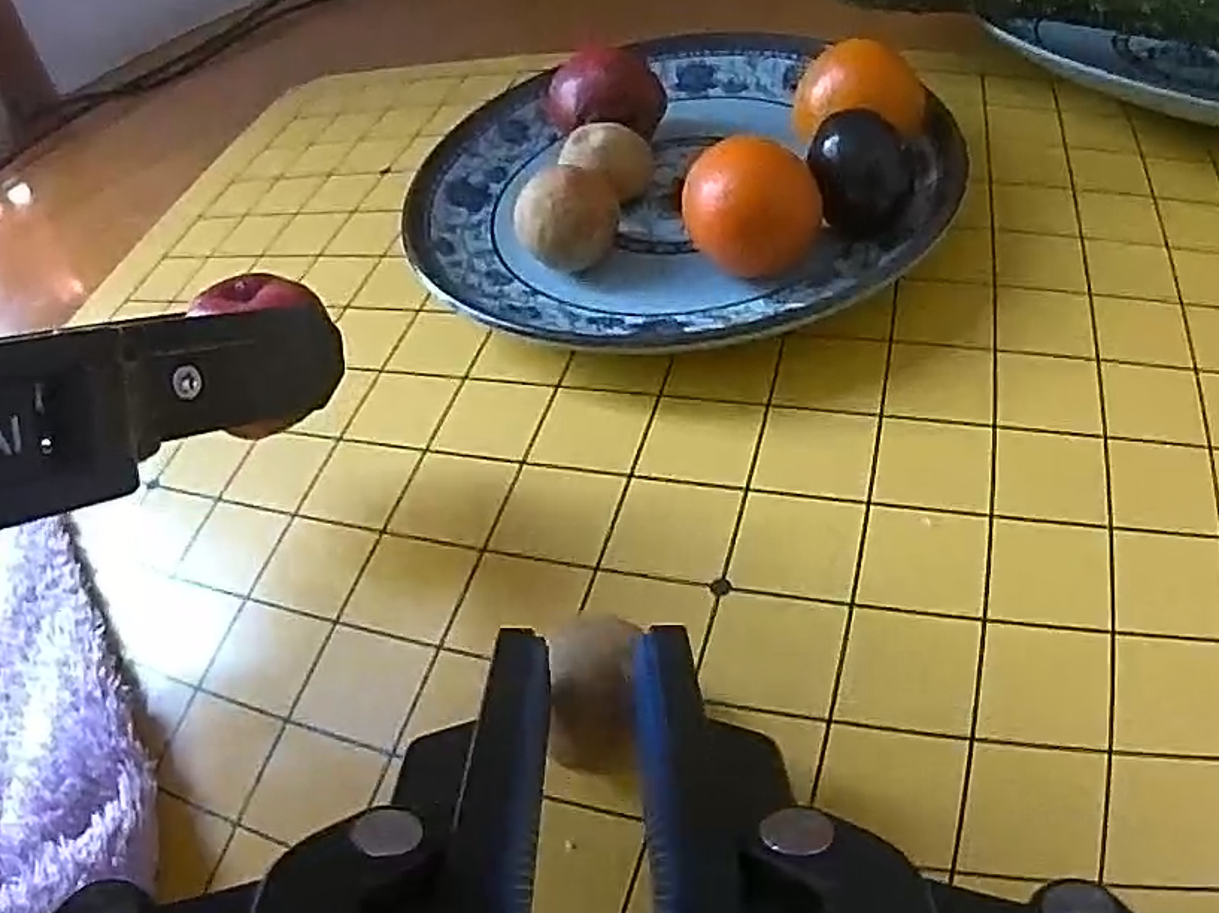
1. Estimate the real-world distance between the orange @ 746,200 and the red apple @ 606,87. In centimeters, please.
Around 7.0 cm, point to point.
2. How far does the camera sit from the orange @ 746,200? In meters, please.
Maybe 0.191 m.
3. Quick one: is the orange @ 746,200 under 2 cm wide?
no
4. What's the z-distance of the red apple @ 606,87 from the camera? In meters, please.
Estimated at 0.238 m.
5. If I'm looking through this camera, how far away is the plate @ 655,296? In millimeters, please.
Roughly 212 mm.
